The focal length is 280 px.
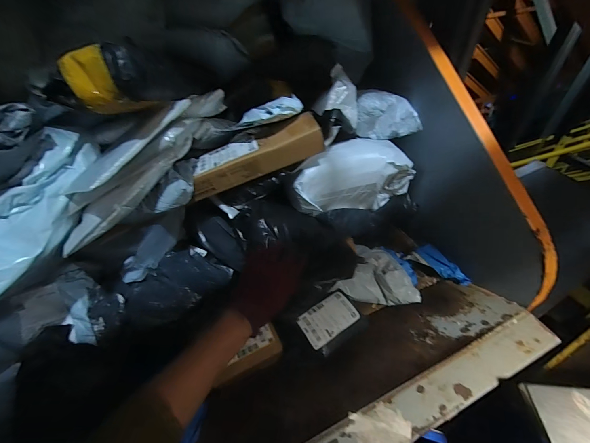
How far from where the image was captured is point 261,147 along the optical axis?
0.502m

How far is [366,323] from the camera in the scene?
0.626 metres

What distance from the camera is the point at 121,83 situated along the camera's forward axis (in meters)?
0.285

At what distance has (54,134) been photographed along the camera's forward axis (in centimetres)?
39.9

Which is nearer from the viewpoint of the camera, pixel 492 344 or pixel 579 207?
pixel 492 344

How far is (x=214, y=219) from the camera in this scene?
59.7cm

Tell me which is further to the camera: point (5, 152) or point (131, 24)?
point (131, 24)

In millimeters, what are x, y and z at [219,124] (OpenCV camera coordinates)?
(-149, -192, 548)

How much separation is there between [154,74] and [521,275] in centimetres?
73.0

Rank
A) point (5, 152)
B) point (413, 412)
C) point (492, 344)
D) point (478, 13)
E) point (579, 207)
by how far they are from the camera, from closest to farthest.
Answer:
point (5, 152)
point (413, 412)
point (492, 344)
point (478, 13)
point (579, 207)

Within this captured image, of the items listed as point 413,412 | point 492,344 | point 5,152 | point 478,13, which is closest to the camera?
point 5,152

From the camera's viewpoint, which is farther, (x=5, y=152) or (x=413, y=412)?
(x=413, y=412)

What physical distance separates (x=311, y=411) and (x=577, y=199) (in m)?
1.418

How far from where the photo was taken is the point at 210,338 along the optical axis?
391mm

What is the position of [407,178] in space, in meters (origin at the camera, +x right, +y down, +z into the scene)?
(0.273, -0.104, 0.670)

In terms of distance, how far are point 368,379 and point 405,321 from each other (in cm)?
18.8

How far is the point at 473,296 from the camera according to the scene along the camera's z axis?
63.5 cm

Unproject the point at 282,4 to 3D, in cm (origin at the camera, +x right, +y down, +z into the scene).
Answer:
(-2.0, -35.2, 45.1)

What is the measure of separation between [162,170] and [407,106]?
1.816ft

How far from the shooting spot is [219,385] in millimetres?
492

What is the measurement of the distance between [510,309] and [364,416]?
1.248 ft

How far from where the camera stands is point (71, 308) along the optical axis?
1.655ft

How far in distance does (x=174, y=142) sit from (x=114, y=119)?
0.204m
